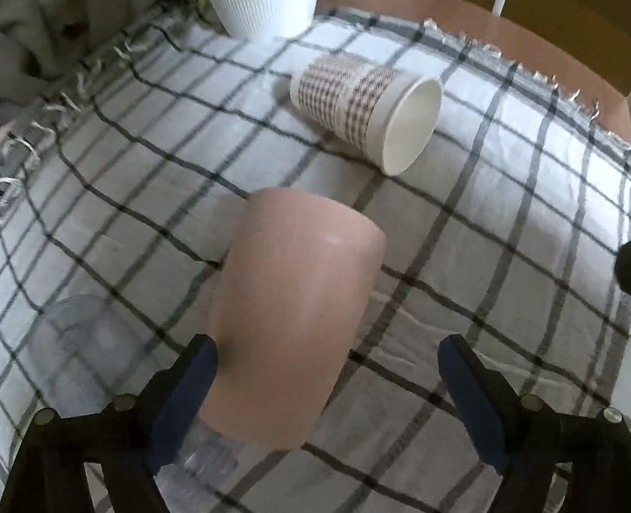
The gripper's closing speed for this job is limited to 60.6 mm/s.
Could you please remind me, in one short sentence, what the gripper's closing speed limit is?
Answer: The gripper's closing speed limit is 60.6 mm/s.
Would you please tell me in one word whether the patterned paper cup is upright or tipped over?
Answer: Tipped
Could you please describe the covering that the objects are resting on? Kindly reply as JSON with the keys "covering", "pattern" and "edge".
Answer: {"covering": "white cloth", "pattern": "dark grid lines", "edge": "fringed"}
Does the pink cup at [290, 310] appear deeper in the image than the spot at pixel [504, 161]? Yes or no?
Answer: No.
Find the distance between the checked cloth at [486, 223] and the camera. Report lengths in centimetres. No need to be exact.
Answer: 20 cm.
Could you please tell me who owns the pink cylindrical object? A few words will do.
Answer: Sorry, the photo can't show that.
